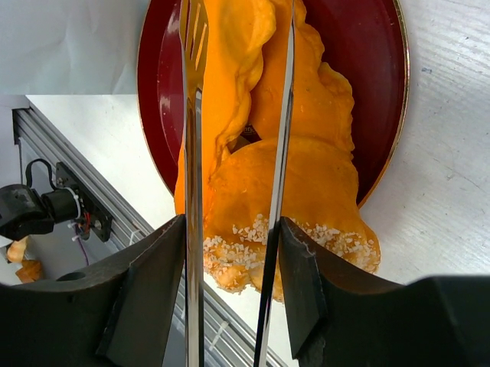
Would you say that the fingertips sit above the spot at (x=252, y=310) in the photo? yes
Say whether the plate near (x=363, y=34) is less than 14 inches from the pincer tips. yes
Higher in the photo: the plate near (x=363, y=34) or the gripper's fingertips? the plate near (x=363, y=34)
